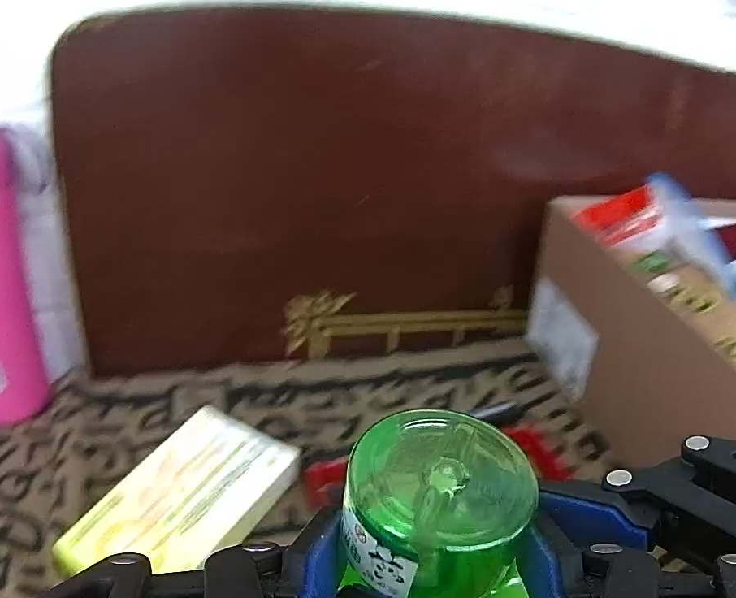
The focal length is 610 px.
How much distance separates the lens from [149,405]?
1.263 feet

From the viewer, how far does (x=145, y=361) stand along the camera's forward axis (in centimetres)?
44.1

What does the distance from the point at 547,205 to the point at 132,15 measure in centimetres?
32.5

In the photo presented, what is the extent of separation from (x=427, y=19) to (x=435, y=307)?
8.54 inches

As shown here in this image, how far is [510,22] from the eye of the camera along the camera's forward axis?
382 mm

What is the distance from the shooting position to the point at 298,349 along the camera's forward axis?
462 mm

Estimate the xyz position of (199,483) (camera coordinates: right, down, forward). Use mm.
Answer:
(-87, 91, 290)

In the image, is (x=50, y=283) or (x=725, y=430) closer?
(x=725, y=430)

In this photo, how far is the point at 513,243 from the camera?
45.6 centimetres

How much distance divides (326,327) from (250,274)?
73 mm

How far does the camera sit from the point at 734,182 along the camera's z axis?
46.3cm

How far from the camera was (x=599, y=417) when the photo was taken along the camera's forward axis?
0.375m

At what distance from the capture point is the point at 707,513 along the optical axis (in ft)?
0.398

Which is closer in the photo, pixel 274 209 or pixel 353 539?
pixel 353 539

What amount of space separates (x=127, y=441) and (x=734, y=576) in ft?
1.142

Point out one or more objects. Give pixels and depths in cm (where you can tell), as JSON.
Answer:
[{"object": "clear green cap", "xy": [442, 500]}, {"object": "dark red headboard", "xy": [446, 183], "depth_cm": 42.5}, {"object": "yellow-green box", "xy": [178, 496], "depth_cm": 28.1}]

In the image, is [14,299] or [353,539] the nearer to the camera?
[353,539]

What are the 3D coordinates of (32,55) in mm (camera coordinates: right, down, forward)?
(-225, -168, 338)
